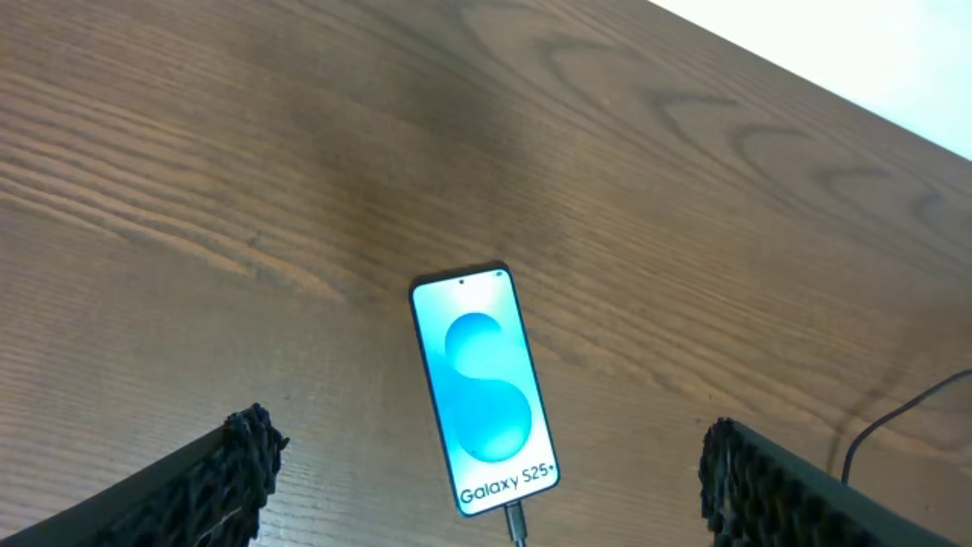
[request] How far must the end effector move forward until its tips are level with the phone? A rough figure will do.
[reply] around 20 centimetres
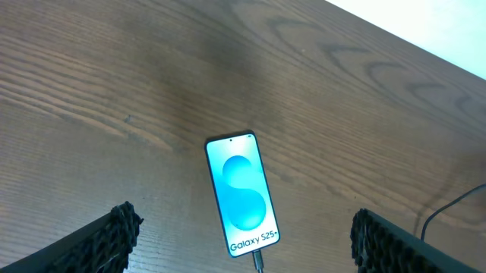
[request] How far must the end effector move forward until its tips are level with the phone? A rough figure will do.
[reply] around 20 centimetres
